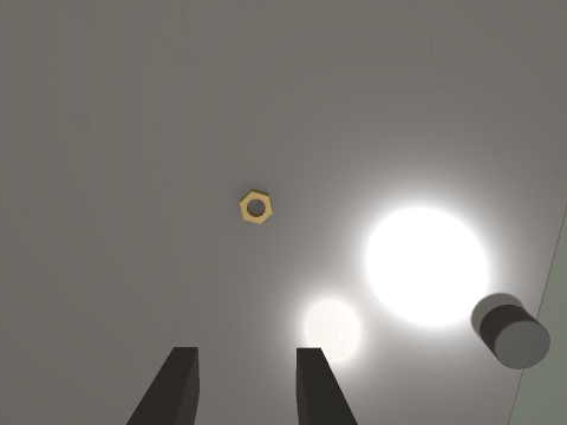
### Please tell me the depth of the point at (73,231) as seen from the camera. (in inches)
12.9 inches

### Estimate how far from the lens the point at (24,413) is. (in inches)
14.3 inches

### Quick one: the point at (50,64) nearer the lens than the point at (486,383)?
yes

### I want to know how far the cylinder located at (514,337) is from the camera. (in inches)
12.8 inches

